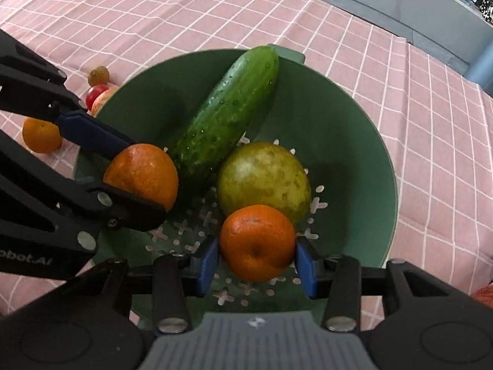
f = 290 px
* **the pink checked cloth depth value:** 34.0 cm
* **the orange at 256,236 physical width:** 3.7 cm
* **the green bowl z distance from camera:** 21.9 cm
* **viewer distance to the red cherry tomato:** 23.8 cm
